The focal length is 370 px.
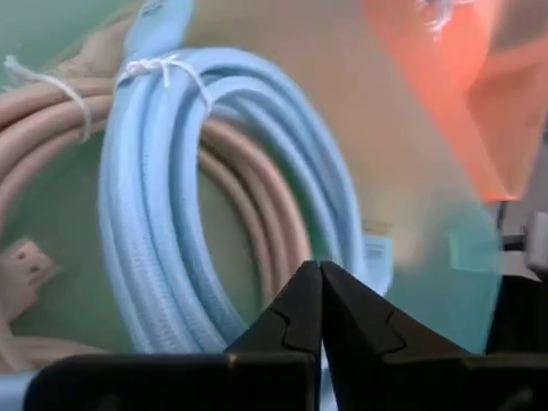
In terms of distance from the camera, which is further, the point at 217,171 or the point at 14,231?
the point at 217,171

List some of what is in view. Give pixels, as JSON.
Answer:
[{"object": "blue coil", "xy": [169, 195]}]

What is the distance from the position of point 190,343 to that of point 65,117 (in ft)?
0.249

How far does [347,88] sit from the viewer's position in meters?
0.219

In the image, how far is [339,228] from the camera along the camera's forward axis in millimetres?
157

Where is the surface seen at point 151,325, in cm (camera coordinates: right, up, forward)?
(-3.1, -3.1, 9.5)

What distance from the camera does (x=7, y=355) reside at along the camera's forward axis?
0.100 meters

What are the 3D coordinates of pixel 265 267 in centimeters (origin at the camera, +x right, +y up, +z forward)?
(-0.3, -2.6, 15.4)

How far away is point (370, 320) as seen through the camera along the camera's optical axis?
0.069m

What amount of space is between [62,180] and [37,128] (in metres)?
0.025

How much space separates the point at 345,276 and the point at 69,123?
0.306 feet

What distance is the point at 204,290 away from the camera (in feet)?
0.351

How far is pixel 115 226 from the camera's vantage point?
9.4cm

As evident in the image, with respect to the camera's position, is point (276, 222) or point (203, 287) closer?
point (203, 287)

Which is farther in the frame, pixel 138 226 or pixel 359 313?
pixel 138 226

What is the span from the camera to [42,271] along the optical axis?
12.2cm

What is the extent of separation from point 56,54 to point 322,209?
113 millimetres

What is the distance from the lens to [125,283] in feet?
0.306
